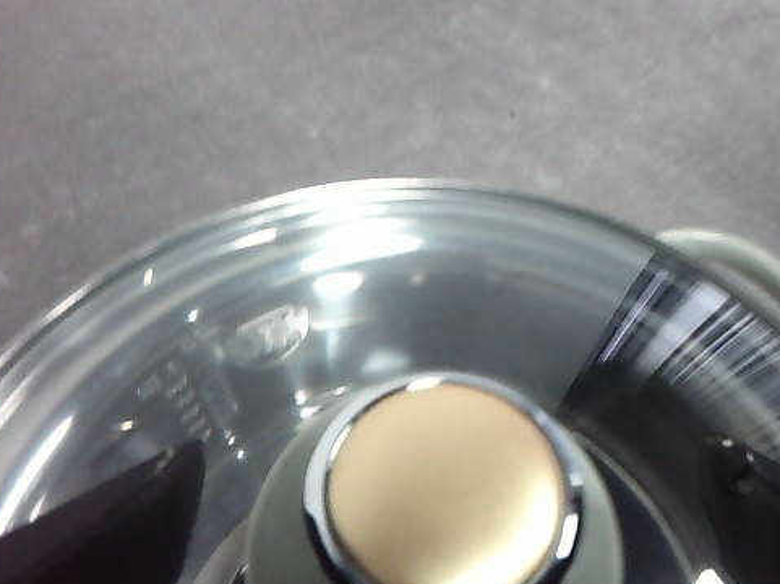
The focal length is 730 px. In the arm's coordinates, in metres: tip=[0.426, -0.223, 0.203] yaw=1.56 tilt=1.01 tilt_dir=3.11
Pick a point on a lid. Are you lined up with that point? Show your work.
Lid: pixel (235, 333)
Going straight down, the gripper lands at: (454, 459)
Offset right in the image: about -0.063 m
Offset up in the image: about 0.069 m
Image right, in the arm's axes = (cos(yaw), sin(yaw)) = (cos(1.56), sin(1.56)) = (0.011, 1.000)
Image up, in the arm's axes = (-sin(yaw), cos(yaw)) = (-1.000, 0.011)
Move = offset right * image right + offset up * image up = -0.063 * (0.011, 1.000) + 0.069 * (-1.000, 0.011) = (-0.070, -0.062) m
Goal = tip + move = (0.426, -0.223) + (-0.070, -0.062) = (0.356, -0.285) m
Distance to move = sqrt((-0.070)^2 + (-0.062)^2) = 0.094 m
Lined up (within 0.02 m)? 0.094 >= 0.02, so no
